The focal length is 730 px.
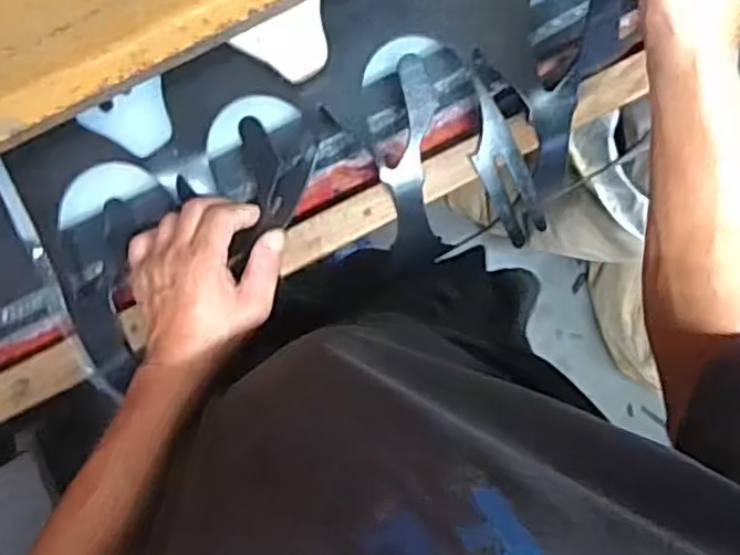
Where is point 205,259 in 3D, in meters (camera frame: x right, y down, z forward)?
(-0.118, -0.013, 0.517)

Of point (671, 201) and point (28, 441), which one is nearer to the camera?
point (671, 201)

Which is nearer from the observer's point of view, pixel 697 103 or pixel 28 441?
pixel 697 103

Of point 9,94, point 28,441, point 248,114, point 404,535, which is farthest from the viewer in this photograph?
point 28,441

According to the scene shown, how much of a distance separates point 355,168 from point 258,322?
0.159 meters

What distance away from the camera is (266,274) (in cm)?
54.5

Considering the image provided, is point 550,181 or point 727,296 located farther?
point 550,181

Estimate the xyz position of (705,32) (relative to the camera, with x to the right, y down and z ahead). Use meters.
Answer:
(0.182, -0.133, 0.398)

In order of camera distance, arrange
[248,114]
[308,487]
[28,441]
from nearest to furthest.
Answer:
[308,487] → [248,114] → [28,441]

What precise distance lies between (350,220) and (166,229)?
0.144m

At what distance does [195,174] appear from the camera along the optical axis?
1.887 feet

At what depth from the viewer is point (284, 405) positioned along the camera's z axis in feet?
1.376

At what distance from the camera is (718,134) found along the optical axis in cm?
40.5

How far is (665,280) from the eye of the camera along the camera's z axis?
0.431 m

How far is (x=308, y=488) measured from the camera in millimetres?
336

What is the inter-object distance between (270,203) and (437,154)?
14.1cm

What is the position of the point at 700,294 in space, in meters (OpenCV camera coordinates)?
(0.186, 0.010, 0.412)

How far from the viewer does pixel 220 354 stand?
20.34 inches

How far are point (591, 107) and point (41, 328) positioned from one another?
487mm

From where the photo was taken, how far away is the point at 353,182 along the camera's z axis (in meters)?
0.610

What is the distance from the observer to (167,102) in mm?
560

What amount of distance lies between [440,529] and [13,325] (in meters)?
0.453

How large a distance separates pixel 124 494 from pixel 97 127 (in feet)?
0.915
